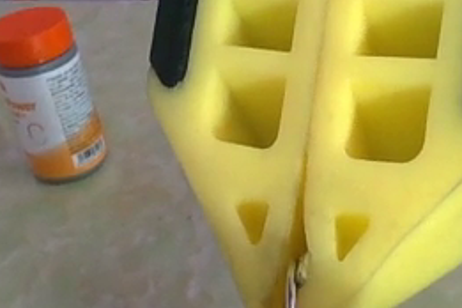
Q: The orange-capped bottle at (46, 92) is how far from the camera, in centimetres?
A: 43.5 cm
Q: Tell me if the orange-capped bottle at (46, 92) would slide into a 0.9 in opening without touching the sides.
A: no
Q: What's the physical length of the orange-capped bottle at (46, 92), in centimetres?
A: 11.7 cm
